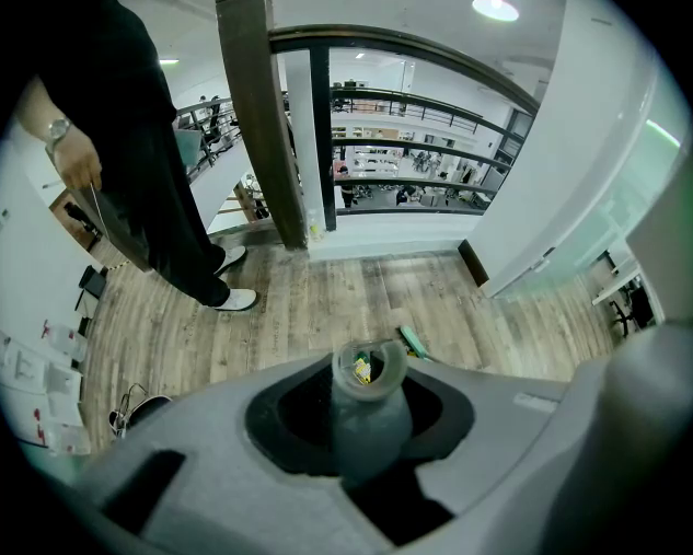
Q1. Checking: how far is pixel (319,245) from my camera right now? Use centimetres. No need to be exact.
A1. 94 cm

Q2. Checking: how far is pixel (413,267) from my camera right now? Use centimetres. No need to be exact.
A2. 98 cm

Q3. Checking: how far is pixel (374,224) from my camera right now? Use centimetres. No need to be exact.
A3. 101 cm

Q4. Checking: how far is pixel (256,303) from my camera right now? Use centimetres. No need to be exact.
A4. 85 cm

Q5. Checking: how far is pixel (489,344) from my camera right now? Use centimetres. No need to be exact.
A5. 71 cm

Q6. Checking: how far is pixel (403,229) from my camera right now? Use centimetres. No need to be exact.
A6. 100 cm

